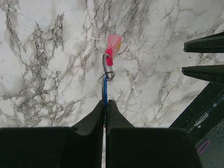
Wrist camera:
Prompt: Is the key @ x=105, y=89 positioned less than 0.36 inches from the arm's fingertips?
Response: No.

